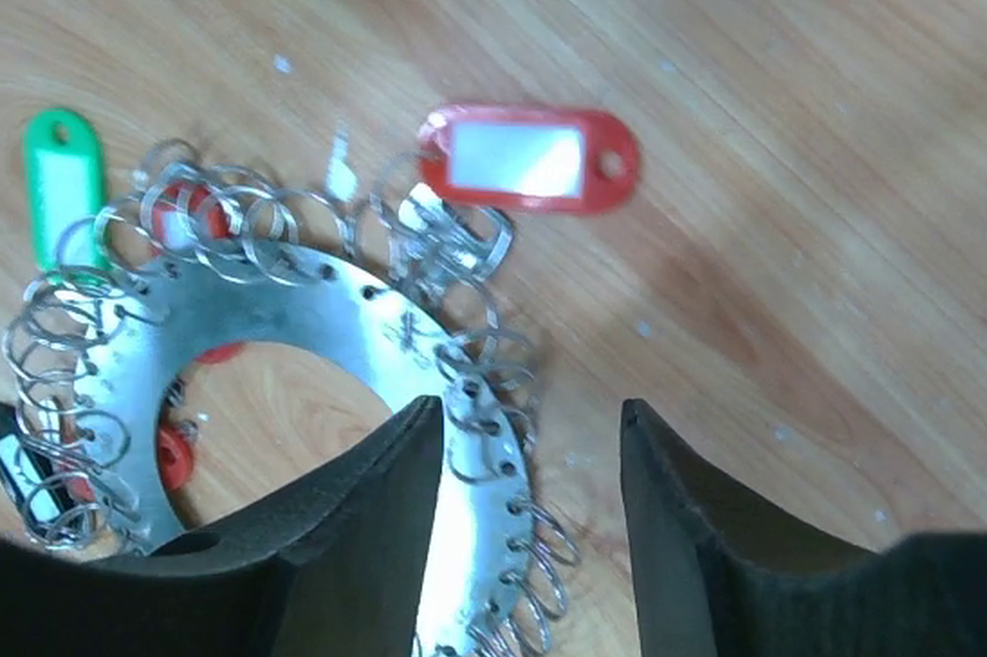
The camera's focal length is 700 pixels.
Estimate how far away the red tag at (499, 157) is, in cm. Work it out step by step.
Physical span: about 4.9 cm
Opposite edges: (422, 154), (640, 163)
Apparent span = sqrt((640 - 422)^2 + (163 - 154)^2) = 218 px
Depth = focal length * physical span / apparent span = 700 * 4.9 / 218 = 15.7 cm
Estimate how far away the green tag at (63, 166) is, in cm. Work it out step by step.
Physical span: about 4.1 cm
Opposite edges: (60, 108), (69, 263)
Apparent span = sqrt((69 - 60)^2 + (263 - 108)^2) = 155 px
Depth = focal length * physical span / apparent span = 700 * 4.1 / 155 = 18.5 cm
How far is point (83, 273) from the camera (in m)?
0.19
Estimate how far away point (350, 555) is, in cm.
8.5
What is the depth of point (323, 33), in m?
0.16
